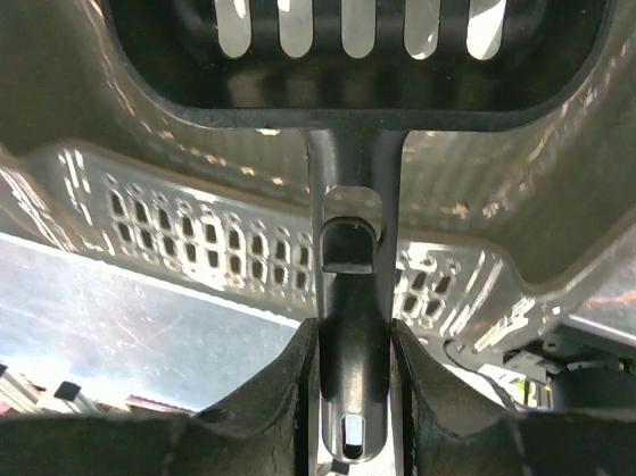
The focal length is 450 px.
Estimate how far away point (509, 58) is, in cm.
10.7
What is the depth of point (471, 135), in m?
0.203
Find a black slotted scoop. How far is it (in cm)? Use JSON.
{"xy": [355, 108], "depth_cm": 9.4}
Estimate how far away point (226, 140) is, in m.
0.232
